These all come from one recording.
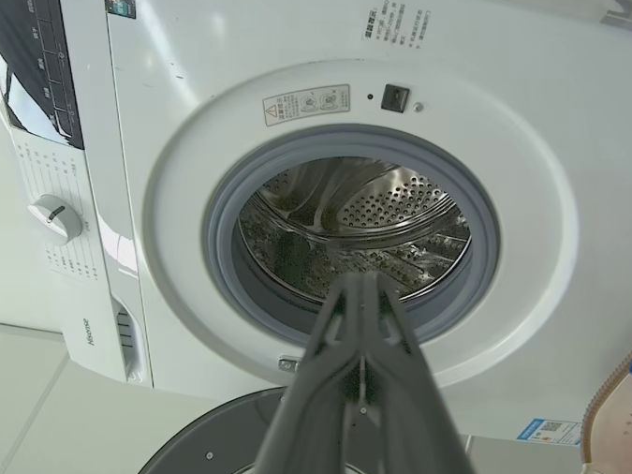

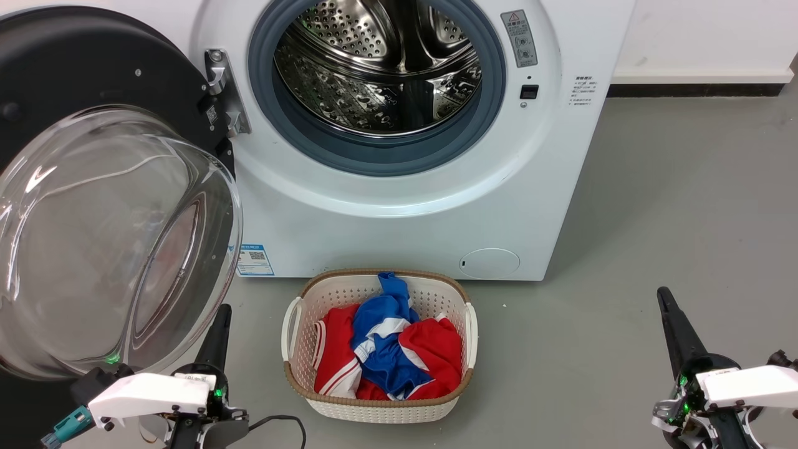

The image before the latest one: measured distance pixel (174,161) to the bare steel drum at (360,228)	0.520 m
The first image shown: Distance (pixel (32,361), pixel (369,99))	1.452 m
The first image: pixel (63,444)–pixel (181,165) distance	1.109 m
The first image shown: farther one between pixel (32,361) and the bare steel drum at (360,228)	pixel (32,361)
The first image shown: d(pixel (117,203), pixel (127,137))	0.085 m
